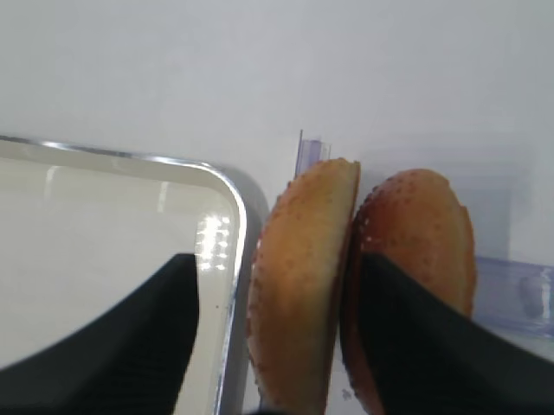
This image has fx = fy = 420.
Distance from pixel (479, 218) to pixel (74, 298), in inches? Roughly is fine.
8 inches
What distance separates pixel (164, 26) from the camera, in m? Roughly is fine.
0.24 meters
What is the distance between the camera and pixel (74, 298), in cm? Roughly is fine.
23 centimeters
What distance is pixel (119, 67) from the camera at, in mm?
238 millimeters
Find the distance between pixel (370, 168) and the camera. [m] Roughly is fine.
0.22 meters
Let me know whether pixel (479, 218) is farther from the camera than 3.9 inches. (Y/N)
Y
